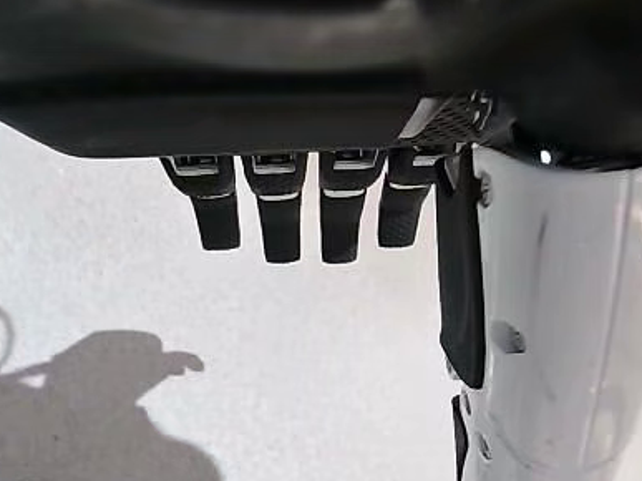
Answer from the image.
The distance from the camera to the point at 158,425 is 48.6 cm.
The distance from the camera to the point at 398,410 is 63.7 cm.
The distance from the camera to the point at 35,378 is 45.2 cm.
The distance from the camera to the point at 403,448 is 61.8 cm.
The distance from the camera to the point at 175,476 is 47.4 cm.
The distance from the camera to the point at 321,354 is 61.5 cm.
